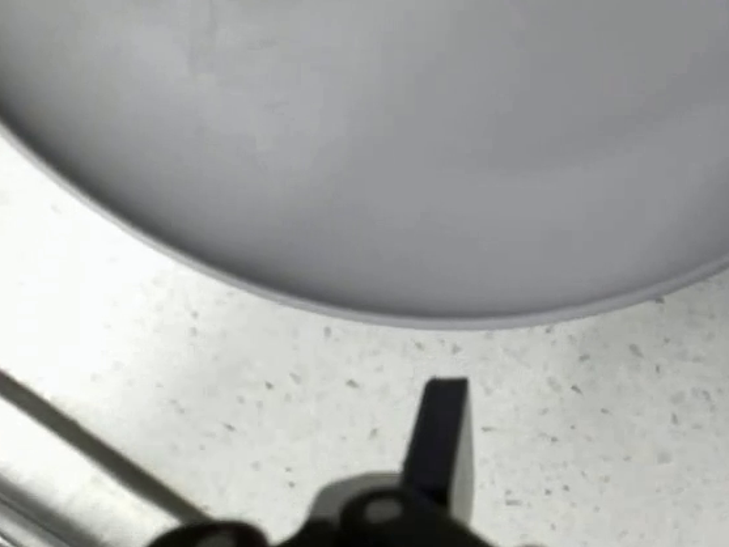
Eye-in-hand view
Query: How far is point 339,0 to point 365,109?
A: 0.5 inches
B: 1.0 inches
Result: B
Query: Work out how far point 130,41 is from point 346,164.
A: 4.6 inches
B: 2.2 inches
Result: B
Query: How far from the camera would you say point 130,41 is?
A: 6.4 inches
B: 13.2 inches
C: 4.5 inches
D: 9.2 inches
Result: D
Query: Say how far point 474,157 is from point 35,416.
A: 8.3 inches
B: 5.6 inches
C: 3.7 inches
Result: B
